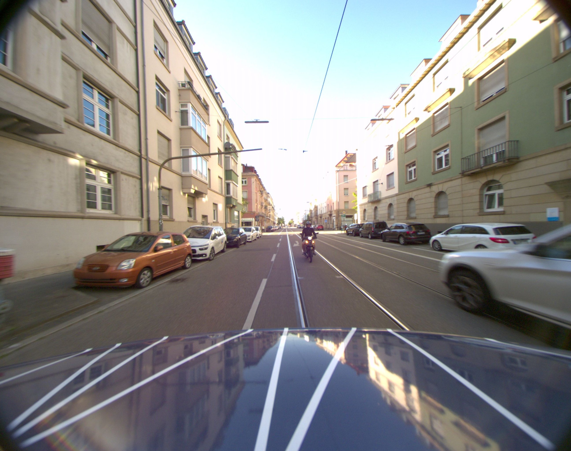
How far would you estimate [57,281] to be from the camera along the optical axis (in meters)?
6.06

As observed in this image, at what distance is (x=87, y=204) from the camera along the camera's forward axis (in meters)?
7.79

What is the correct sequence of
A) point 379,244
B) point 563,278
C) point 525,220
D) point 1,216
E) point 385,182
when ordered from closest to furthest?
point 563,278
point 1,216
point 525,220
point 379,244
point 385,182

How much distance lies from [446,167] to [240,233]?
19.0 meters

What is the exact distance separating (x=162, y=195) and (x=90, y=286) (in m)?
8.96

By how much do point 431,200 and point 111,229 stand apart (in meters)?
21.8

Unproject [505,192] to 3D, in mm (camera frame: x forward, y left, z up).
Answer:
(11309, -12348, 2011)

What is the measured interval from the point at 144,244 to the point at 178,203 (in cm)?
822

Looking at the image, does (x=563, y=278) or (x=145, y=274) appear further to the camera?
(x=145, y=274)

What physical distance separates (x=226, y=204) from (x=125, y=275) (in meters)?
20.5

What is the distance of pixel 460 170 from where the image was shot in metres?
14.2

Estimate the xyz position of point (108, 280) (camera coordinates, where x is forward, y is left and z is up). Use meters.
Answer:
(4.86, 4.31, -1.29)

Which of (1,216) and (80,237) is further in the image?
(80,237)

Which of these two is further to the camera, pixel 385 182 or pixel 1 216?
pixel 385 182

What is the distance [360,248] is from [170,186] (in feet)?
44.0

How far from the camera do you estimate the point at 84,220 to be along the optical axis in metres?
7.44

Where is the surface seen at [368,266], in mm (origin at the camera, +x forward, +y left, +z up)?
(8033, -3270, -1553)

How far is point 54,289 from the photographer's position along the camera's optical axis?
535 cm

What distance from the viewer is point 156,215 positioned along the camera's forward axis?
11.6 metres

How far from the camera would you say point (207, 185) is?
1741 cm

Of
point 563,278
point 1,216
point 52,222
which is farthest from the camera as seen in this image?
point 52,222

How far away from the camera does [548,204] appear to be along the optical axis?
9.48 m

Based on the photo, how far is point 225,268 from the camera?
8372 mm
